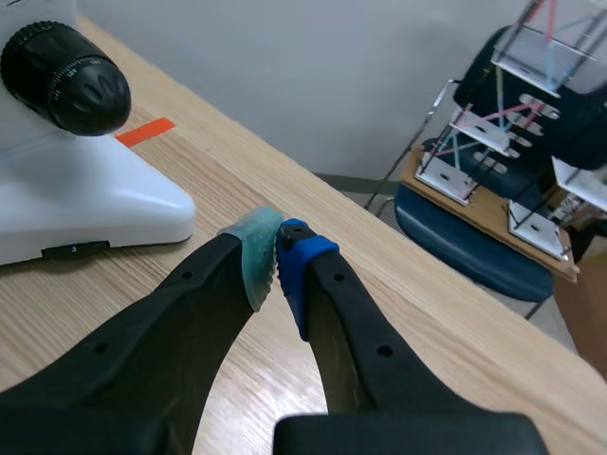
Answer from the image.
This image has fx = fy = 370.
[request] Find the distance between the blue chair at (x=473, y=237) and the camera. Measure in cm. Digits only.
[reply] 95.9
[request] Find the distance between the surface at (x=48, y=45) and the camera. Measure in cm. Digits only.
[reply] 20.4
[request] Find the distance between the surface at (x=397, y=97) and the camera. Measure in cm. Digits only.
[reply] 125.1
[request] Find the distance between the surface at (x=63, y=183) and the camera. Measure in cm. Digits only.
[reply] 25.7
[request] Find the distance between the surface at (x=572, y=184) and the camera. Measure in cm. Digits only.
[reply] 90.8
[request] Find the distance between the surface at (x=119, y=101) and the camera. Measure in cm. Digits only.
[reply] 21.9
